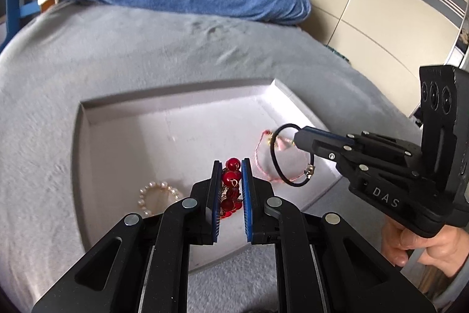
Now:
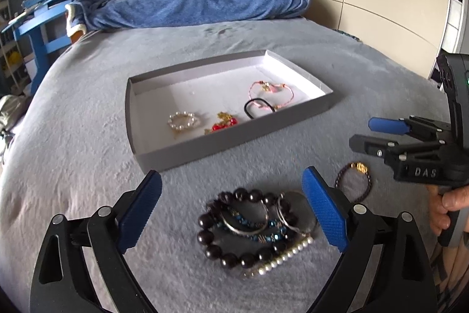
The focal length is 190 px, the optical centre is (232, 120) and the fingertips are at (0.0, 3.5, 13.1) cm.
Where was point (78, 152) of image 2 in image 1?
[20, 219]
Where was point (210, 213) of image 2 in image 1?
out of view
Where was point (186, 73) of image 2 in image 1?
[164, 101]
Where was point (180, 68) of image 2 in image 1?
[155, 93]
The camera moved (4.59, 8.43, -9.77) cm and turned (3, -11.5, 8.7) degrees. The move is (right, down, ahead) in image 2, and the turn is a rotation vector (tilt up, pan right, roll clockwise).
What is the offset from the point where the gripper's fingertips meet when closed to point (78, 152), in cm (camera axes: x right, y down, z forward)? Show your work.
Match in image 1: (20, 219)
Lens distortion: too large to triangulate
Depth by eye ≈ 19.9 cm
Right of the camera ≈ -21.9 cm
Down from the camera ≈ 4.6 cm
Offset = (right, down, depth) - fingertips = (-21.9, 4.6, 19.9) - (0.0, 3.5, 13.1) = (-21.9, 1.1, 6.8) cm
Between the fingers? no
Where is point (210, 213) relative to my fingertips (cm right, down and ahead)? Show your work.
Match in image 1: out of view, so can't triangulate
Depth by eye ≈ 15.0 cm
Right of the camera ≈ -2.0 cm
Down from the camera ≈ 8.1 cm
Offset = (right, down, depth) - fingertips = (-2.0, 8.1, 15.0) - (0.0, 3.5, 13.1) = (-2.0, 4.6, 1.9) cm
Between the fingers? no
